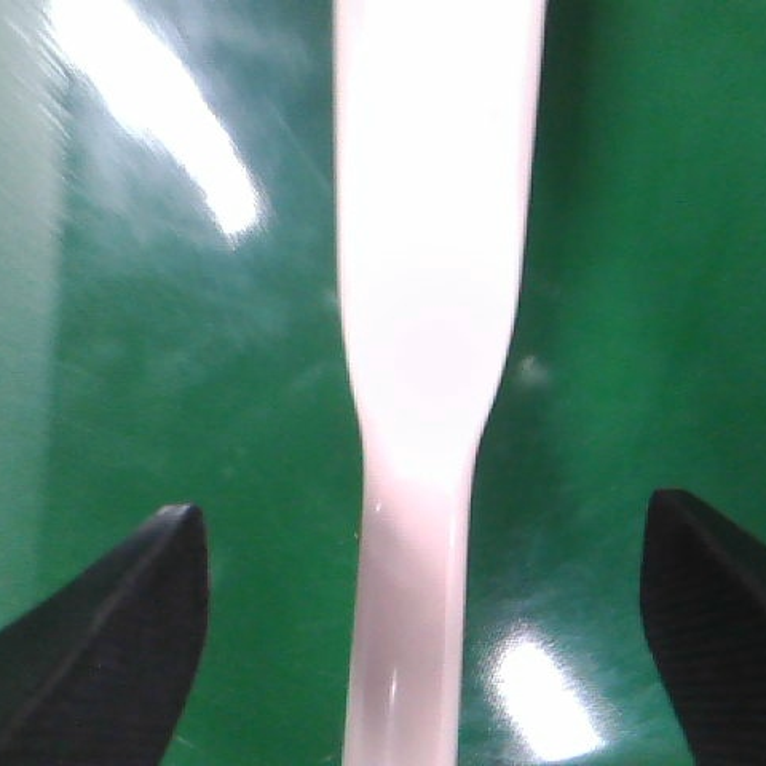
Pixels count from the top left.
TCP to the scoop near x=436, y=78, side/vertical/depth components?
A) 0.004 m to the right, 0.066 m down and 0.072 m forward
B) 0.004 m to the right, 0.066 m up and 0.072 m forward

B)

